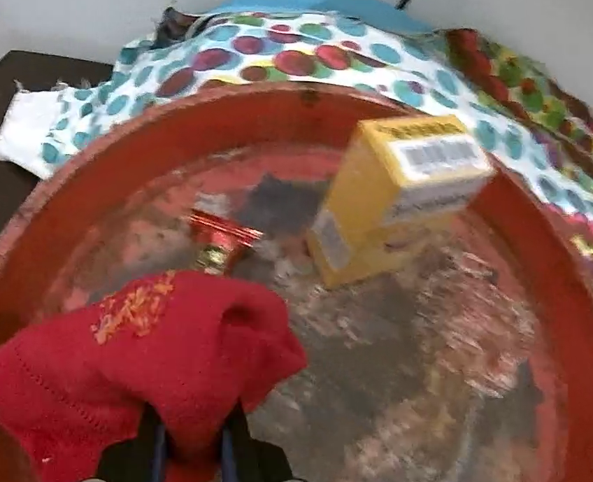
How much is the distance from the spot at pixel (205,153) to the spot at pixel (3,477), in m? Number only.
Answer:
0.187
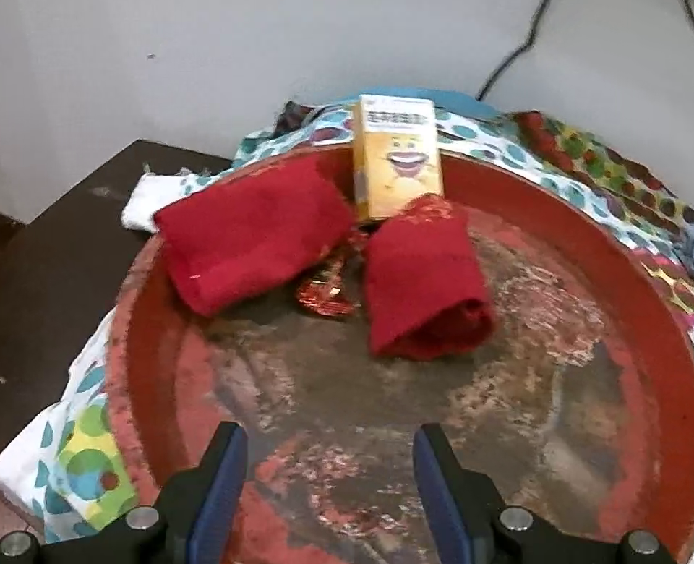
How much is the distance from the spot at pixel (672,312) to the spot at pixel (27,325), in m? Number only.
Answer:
0.550
